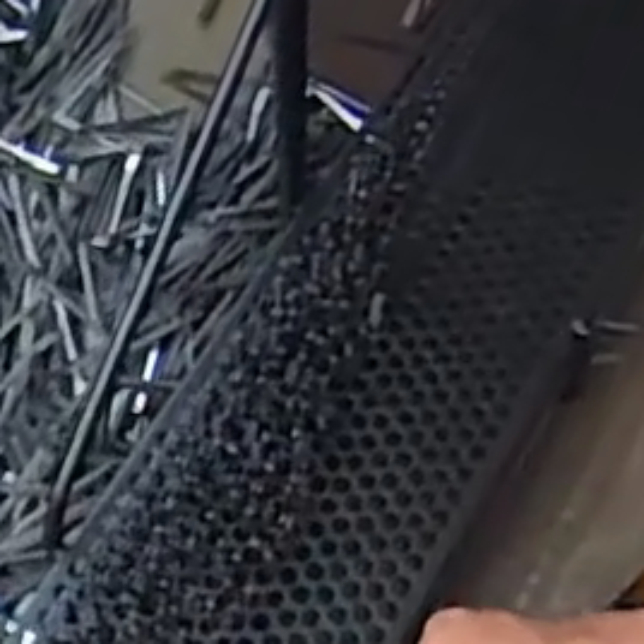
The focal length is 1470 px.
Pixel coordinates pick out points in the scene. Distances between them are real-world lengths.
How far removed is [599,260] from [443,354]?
9.8 centimetres

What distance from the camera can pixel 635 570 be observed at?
678 mm

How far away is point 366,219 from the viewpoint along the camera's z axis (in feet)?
2.284

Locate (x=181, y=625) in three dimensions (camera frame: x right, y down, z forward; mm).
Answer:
(-57, 124, 593)

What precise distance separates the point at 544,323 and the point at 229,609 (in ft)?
0.658

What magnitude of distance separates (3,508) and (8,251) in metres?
0.157

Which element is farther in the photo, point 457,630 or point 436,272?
point 436,272

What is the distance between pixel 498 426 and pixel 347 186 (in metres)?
0.142

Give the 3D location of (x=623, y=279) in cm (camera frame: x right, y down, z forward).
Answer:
(14.4, -2.0, 71.1)

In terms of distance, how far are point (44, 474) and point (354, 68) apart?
29.3cm

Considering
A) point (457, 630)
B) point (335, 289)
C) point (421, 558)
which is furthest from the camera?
point (335, 289)

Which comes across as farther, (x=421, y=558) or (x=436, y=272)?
(x=436, y=272)

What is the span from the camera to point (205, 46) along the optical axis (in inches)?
33.67

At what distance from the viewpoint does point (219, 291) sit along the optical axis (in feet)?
2.478

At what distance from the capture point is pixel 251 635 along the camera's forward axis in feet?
1.949

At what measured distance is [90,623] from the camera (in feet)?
1.956

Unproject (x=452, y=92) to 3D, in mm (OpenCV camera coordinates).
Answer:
(65, -114, 740)

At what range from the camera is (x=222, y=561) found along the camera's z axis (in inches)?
23.85

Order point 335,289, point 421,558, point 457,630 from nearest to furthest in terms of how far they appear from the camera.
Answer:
point 457,630 < point 421,558 < point 335,289

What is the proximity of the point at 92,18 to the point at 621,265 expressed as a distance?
1.158 ft

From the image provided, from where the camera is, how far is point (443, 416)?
648mm

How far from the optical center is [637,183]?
29.58 inches
